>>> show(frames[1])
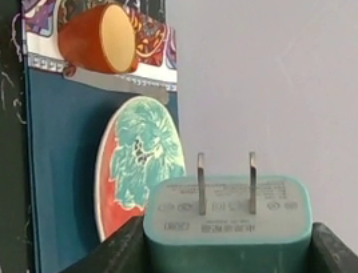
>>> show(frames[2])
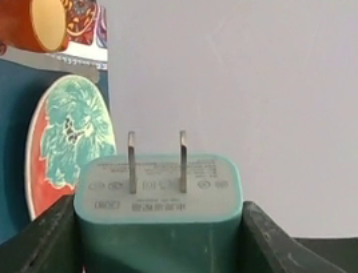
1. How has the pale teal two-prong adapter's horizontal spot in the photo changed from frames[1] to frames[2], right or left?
Left
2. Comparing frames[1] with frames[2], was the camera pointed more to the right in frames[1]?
No
